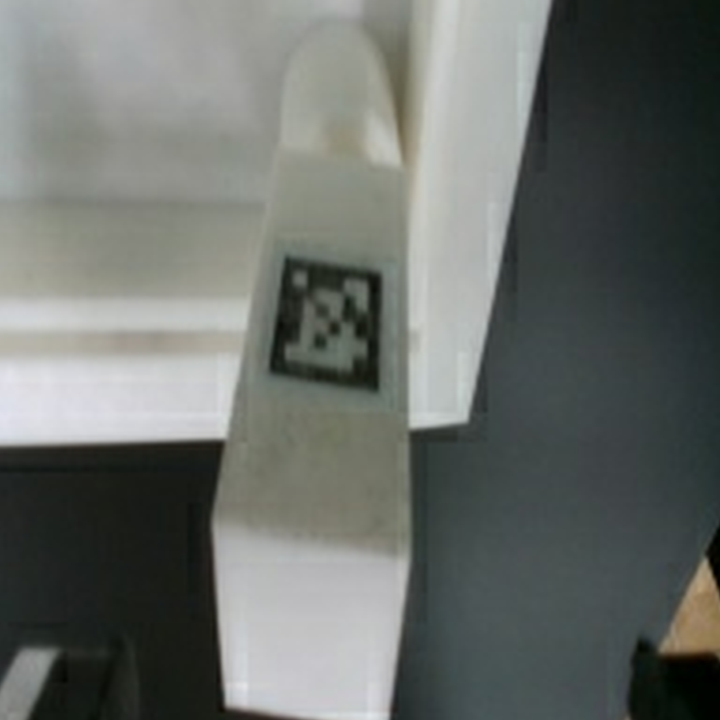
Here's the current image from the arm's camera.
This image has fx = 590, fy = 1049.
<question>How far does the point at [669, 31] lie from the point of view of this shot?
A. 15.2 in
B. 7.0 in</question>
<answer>B</answer>
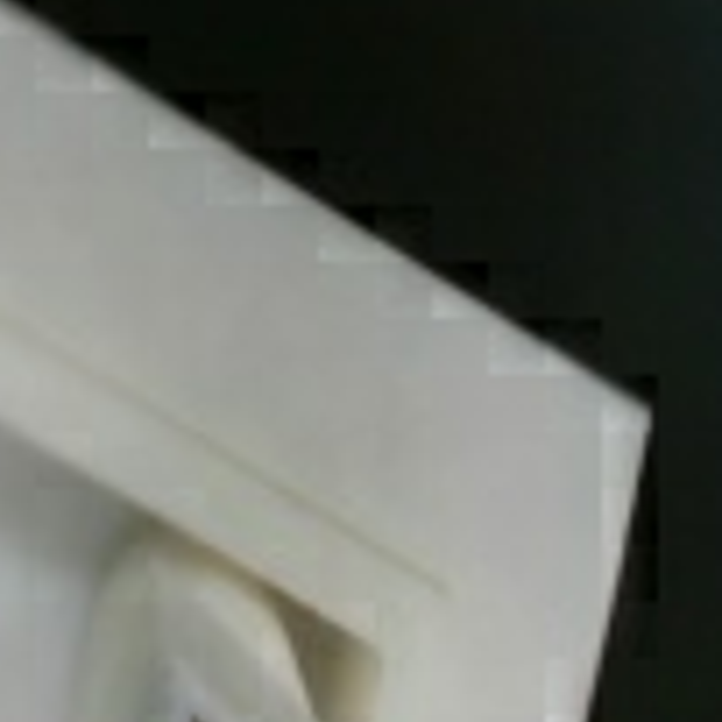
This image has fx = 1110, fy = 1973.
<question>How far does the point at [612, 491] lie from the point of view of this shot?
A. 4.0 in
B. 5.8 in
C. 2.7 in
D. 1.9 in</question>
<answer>B</answer>
